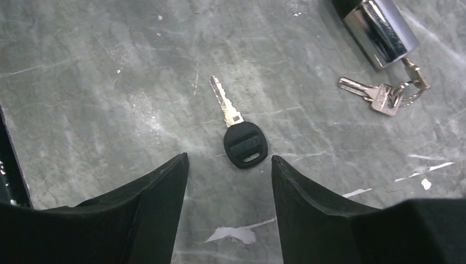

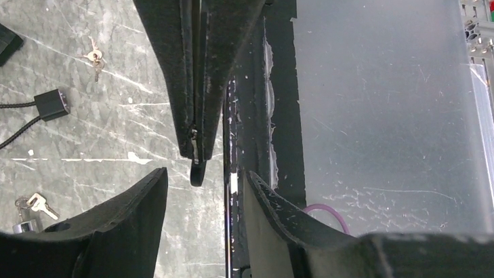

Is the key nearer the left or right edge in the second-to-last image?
right

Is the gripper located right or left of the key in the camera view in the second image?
right

